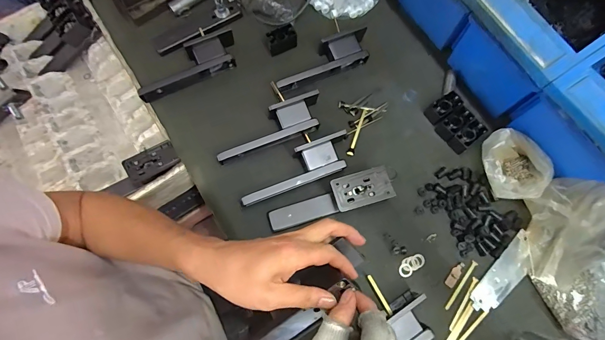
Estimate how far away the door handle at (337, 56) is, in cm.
56.6
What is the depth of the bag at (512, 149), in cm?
49.4
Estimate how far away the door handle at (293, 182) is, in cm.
50.2
